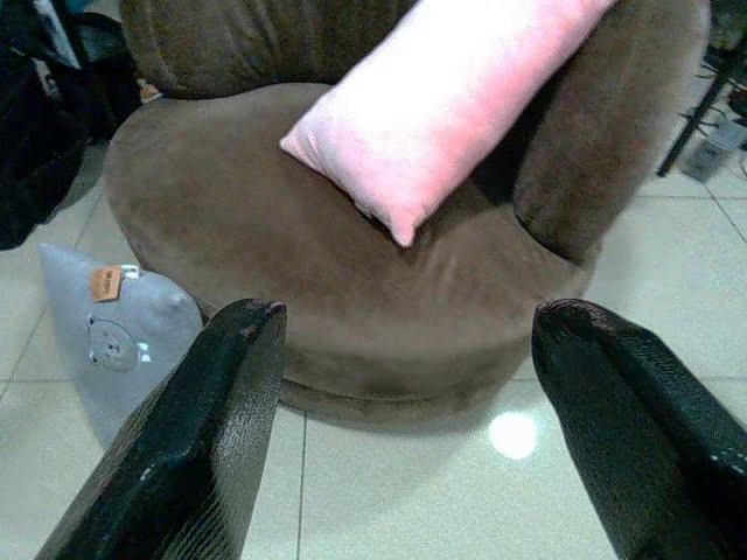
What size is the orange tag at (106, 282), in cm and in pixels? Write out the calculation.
Real size ≈ 4.2 cm
Opposite edges: (106, 267), (106, 301)
Size in pixels = 301 - 267 = 34 px
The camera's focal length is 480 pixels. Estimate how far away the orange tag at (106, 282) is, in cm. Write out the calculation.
Depth = focal length * real size / size in pixels = 480 * 4.2 / 34 = 59.3 cm
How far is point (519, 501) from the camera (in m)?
0.78
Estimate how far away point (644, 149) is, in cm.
52.6
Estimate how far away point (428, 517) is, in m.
0.76
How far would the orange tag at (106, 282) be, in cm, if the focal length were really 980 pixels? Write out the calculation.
Depth = focal length * real size / size in pixels = 980 * 4.2 / 34 = 121.1 cm
